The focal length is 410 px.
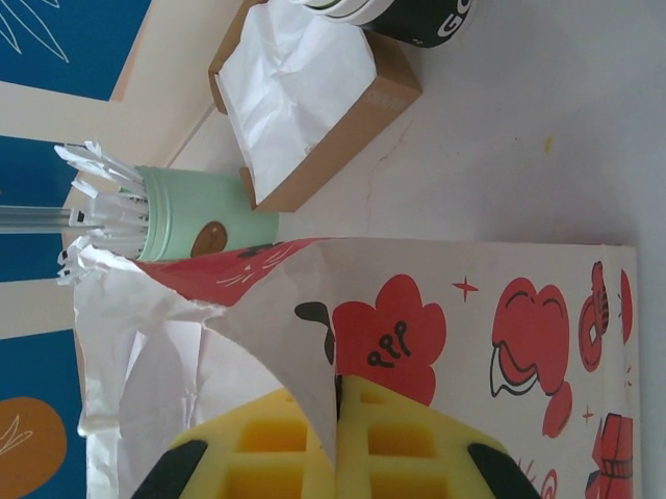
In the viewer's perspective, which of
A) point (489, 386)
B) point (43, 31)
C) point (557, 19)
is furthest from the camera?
point (43, 31)

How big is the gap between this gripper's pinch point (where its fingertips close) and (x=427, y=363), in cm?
4.4

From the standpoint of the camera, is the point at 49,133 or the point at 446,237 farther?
the point at 49,133

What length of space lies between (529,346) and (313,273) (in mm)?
113

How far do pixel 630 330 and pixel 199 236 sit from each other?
384mm

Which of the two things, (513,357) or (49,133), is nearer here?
(513,357)

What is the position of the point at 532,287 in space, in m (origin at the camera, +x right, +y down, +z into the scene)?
(0.083, 0.016, 0.167)

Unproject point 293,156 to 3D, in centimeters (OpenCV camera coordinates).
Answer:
(-3.6, -9.1, 40.0)

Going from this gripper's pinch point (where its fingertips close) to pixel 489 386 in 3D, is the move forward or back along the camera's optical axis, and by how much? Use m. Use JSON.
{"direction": "forward", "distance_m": 0.053}

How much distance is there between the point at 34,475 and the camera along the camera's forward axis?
0.70 metres

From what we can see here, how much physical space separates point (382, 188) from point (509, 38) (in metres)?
0.15

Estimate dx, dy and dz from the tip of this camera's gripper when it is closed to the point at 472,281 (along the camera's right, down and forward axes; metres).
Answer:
(0.049, -0.022, 0.050)

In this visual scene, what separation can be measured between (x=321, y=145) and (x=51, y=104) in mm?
438

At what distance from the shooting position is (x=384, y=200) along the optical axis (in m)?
0.38

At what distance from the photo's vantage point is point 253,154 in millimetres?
462

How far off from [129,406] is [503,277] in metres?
0.15

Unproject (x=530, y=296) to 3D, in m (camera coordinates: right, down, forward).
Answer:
(0.081, 0.019, 0.166)

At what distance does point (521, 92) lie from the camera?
0.946 ft

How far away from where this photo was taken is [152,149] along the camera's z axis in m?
0.73

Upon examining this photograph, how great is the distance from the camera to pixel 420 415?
71 mm

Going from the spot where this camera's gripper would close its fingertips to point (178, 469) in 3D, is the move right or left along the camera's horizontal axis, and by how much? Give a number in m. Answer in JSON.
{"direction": "left", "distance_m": 0.023}

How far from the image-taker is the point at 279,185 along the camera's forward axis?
41.6 cm

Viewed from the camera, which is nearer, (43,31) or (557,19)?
(557,19)

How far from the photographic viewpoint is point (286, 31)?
0.41 meters

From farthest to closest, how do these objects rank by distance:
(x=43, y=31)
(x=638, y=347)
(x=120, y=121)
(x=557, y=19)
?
(x=120, y=121) > (x=43, y=31) > (x=557, y=19) > (x=638, y=347)

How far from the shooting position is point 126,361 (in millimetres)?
147

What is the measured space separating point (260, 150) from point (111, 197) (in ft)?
0.52
